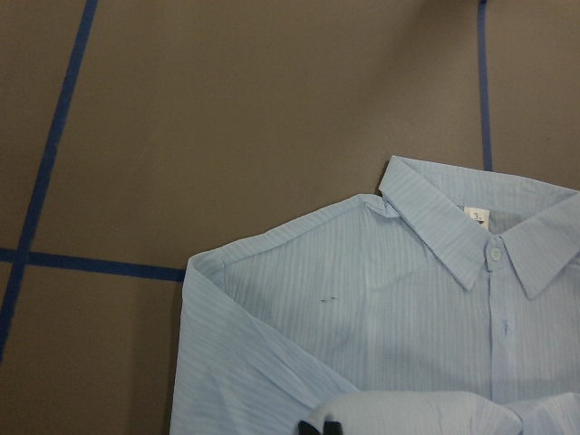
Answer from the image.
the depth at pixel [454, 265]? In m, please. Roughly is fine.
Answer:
About 0.38 m
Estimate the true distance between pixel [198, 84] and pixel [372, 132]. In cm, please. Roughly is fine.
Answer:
About 17 cm
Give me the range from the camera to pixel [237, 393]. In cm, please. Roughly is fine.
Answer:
About 32 cm
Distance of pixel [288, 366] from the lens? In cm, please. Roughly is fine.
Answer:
About 33 cm
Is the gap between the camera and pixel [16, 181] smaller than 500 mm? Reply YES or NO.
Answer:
YES
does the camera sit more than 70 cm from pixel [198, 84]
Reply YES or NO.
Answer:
NO
